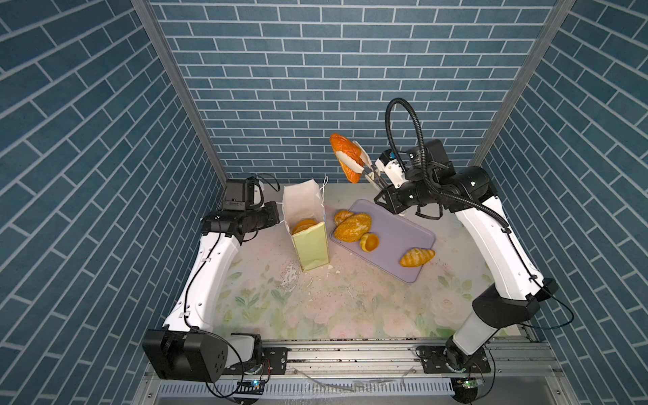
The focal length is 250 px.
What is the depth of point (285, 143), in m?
1.101
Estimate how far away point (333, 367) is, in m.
0.744
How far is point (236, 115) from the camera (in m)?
1.008
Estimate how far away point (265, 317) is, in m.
0.842
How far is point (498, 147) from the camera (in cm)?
103.4
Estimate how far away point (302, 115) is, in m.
1.006
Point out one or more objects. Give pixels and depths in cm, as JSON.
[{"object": "white green paper bag", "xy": [303, 200], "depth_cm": 93.2}, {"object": "small golden roll", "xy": [340, 217], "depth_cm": 104.3}]
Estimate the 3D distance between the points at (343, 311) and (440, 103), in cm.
85.5
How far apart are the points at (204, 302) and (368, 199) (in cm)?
87.8
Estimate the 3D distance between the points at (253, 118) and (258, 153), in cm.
18.4
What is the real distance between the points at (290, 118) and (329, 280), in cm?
66.1
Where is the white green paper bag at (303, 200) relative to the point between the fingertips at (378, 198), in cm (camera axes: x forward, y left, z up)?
24.7, 23.9, 0.0
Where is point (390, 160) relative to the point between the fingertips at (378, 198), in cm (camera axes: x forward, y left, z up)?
-10.3, -1.0, 8.6
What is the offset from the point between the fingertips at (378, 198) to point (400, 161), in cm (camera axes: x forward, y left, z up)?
-10.9, -3.1, 8.3
